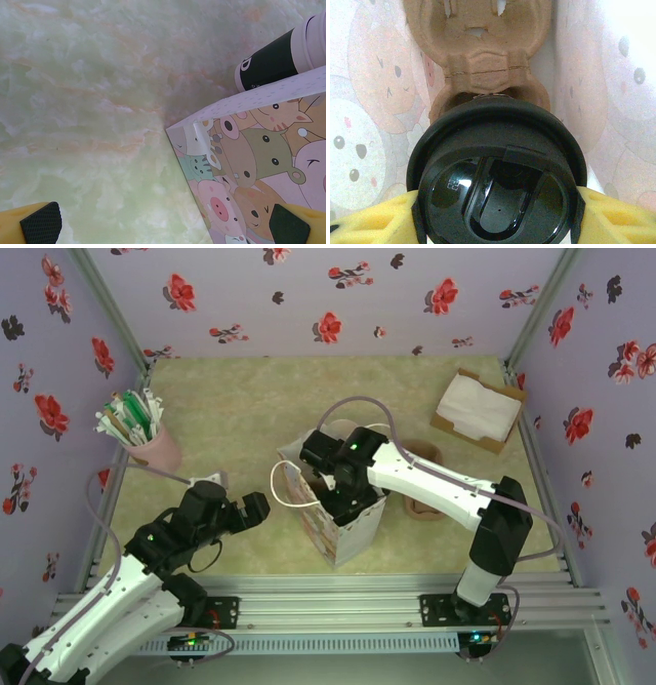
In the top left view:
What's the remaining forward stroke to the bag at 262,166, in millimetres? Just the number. 65
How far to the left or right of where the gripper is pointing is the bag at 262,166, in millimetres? right: 74
